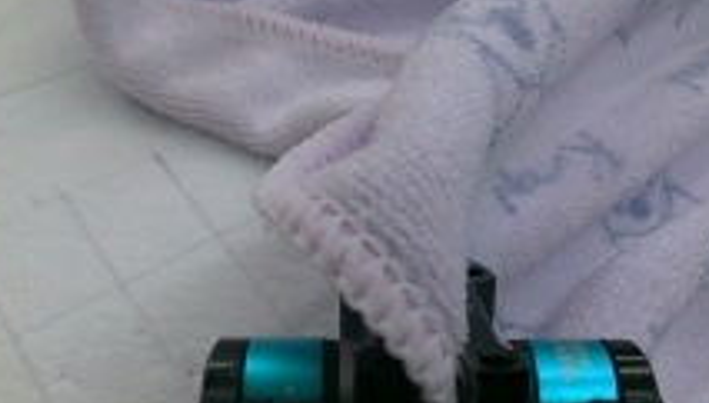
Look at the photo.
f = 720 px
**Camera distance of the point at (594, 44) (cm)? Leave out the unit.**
12.9

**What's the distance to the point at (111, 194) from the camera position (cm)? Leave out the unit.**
13.6

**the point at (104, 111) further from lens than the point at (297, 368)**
yes

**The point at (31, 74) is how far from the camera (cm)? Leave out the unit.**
15.5

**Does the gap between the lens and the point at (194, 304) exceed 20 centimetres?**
no

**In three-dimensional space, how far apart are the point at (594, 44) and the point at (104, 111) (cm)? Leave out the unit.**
9.6

